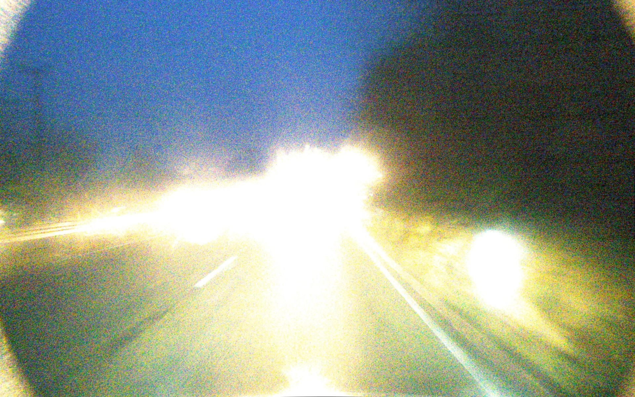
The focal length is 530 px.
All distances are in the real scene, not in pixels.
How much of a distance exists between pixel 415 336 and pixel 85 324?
3.87 meters

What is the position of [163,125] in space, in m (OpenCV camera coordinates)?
(-7.32, -3.06, 24.61)

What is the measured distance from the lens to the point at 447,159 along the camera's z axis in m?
19.6

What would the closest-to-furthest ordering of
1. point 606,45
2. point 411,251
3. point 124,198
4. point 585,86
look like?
1. point 606,45
2. point 585,86
3. point 411,251
4. point 124,198

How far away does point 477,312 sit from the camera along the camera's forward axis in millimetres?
6637

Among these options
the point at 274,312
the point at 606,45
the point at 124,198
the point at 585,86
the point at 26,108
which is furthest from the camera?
the point at 124,198

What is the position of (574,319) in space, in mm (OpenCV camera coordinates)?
(2545, 1197, 5387)

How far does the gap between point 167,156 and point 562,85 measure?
1869 cm

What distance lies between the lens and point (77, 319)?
646 cm

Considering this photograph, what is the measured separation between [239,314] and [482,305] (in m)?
3.13

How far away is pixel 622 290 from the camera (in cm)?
487

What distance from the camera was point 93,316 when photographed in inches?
258

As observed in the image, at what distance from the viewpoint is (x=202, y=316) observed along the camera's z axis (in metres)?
6.61

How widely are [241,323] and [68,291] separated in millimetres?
3565

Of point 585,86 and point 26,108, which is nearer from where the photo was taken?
point 585,86

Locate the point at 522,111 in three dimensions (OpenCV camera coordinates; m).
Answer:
(4.85, -1.93, 12.94)

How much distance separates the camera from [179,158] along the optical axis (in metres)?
24.8

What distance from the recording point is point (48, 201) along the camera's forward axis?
21231 mm

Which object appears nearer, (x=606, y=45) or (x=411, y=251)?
(x=606, y=45)

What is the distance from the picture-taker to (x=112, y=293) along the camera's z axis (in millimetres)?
8075

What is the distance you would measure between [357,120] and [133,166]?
841 inches

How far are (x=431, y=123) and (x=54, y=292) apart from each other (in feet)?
48.1

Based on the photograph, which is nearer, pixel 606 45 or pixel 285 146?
pixel 606 45
